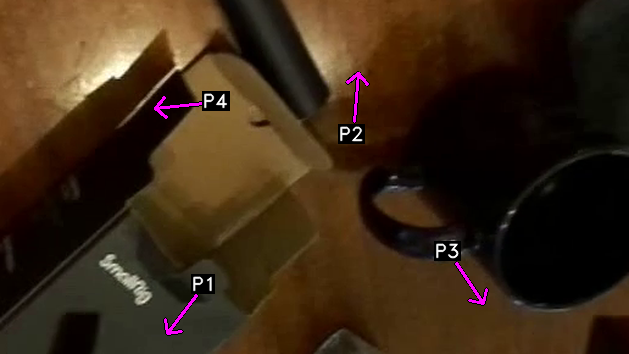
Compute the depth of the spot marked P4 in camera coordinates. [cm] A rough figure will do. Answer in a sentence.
The spot marked P4 lies at roughly 41 cm from the camera.
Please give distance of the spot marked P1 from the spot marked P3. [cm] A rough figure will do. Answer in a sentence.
The distance separating the spot marked P1 and the spot marked P3 is roughly 23 cm.
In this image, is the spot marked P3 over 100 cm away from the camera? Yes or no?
No
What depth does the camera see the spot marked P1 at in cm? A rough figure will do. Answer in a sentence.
The spot marked P1 lies at roughly 38 cm from the camera.
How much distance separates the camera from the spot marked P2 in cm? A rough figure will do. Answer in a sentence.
From the viewpoint of this photo, the spot marked P2 is 45 cm away.
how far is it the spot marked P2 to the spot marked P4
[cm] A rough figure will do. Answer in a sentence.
The 3D distance between the spot marked P2 and the spot marked P4 comes to 10 cm.
